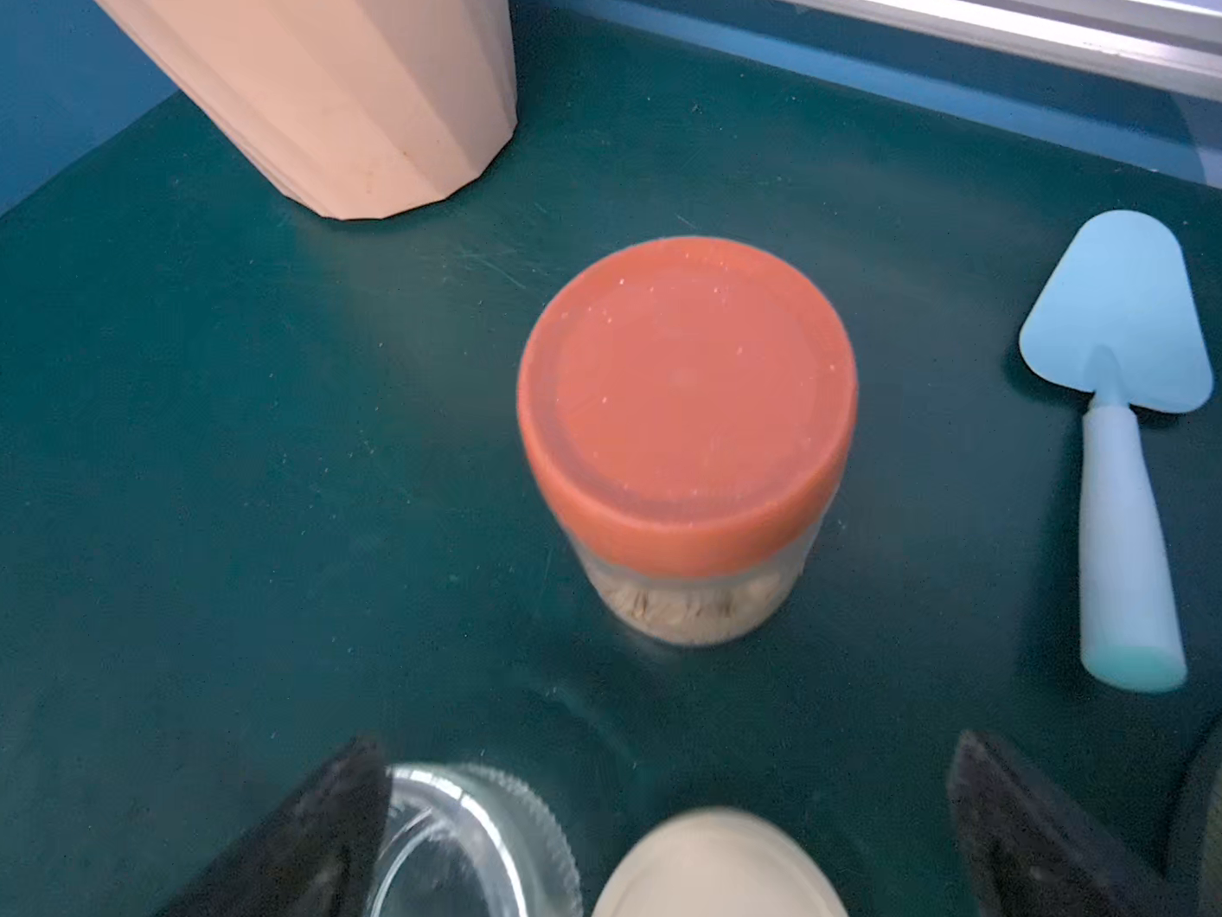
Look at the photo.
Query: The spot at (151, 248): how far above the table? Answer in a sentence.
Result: Its height is 0 mm.
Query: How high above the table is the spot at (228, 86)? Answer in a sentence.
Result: It's 84 mm up.
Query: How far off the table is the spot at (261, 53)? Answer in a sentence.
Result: It's 95 mm up.
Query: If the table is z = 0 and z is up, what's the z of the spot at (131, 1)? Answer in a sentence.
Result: It's 115 mm up.
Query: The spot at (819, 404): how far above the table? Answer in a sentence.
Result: Its height is 112 mm.
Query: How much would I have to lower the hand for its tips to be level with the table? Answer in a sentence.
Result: The tips are 114 mm up.
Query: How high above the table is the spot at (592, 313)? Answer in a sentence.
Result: Its height is 112 mm.
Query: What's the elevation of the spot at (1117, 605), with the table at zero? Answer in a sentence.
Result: Its height is 33 mm.
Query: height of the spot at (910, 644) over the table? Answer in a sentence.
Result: Its height is 0 mm.
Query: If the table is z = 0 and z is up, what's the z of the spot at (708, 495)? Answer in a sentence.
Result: Its height is 110 mm.
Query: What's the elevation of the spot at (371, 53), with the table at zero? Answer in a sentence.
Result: It's 89 mm up.
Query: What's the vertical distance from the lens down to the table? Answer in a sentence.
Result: It's 222 mm up.
